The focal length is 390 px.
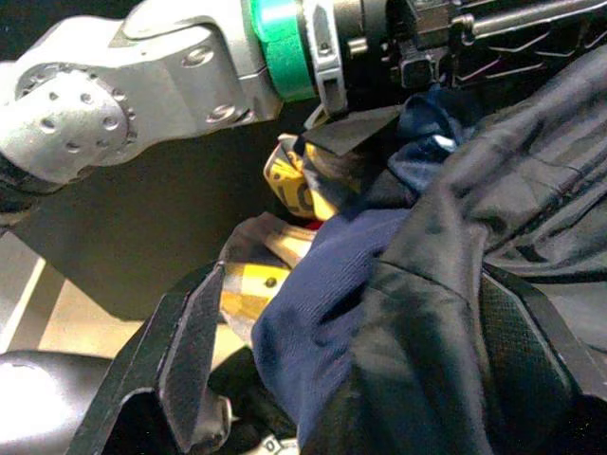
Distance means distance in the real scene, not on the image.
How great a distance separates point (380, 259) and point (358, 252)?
0.049ft

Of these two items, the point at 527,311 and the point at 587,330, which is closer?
the point at 527,311

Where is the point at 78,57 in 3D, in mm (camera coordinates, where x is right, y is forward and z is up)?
(-78, 136, 58)

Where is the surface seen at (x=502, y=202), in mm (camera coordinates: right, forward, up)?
(58, 113, 6)

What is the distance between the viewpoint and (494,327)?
8.9cm

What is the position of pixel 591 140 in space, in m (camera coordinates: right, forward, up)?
(0.083, 0.111, 0.024)

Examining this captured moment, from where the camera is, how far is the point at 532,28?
0.348ft

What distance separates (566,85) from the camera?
0.109 m

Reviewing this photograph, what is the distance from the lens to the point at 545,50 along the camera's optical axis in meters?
0.109

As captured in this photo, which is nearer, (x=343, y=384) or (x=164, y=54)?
(x=343, y=384)

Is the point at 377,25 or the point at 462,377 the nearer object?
the point at 462,377

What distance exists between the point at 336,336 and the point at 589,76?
0.102 metres

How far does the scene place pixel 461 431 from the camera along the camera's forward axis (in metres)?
0.080

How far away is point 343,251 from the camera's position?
0.130 m

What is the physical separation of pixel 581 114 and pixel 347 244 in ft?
0.257

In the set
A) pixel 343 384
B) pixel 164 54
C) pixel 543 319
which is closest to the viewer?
pixel 543 319

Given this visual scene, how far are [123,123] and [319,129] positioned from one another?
0.247 feet

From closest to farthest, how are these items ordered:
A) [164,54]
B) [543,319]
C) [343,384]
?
[543,319] → [343,384] → [164,54]

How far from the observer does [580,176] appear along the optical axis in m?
0.110

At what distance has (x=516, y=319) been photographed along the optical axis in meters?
0.083

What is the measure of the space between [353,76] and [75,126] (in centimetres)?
10.5

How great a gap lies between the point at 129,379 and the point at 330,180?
0.127 m

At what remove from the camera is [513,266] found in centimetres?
11.3
